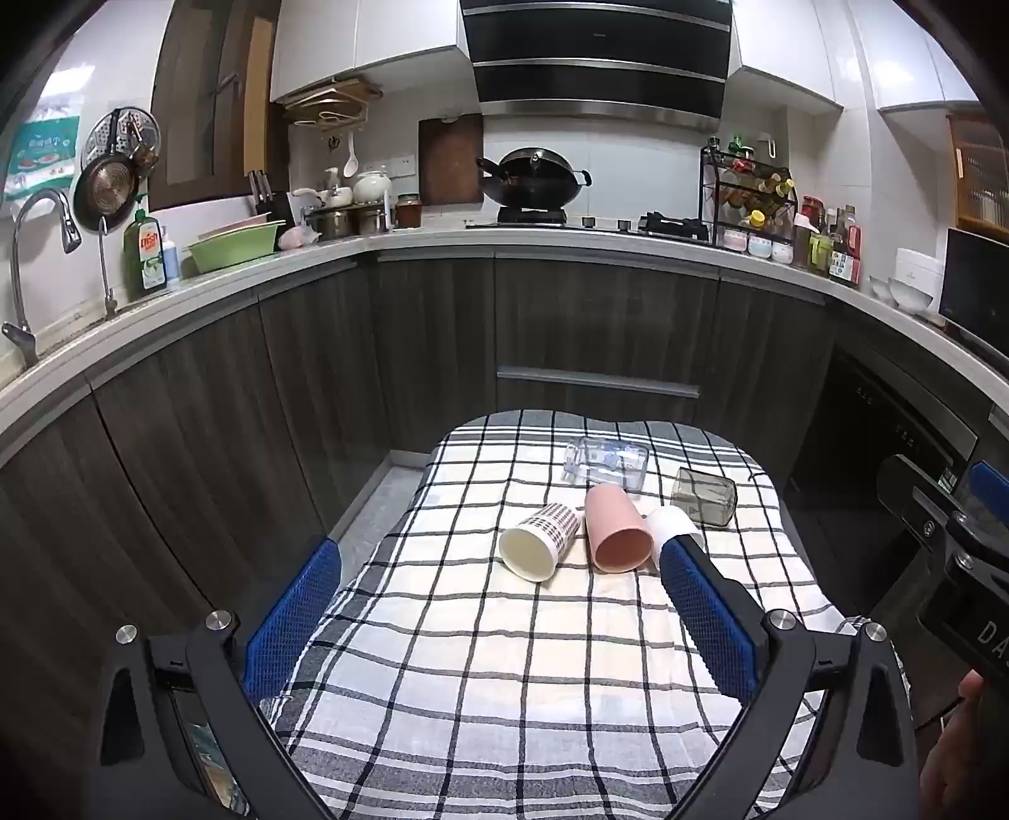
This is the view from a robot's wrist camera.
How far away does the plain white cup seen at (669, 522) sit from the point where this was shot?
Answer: Approximately 42.1 centimeters
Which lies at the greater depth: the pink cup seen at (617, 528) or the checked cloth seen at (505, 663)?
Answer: The pink cup
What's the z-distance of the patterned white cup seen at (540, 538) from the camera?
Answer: Approximately 40.0 centimeters
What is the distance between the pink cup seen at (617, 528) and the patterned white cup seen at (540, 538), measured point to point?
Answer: Approximately 8.7 centimeters
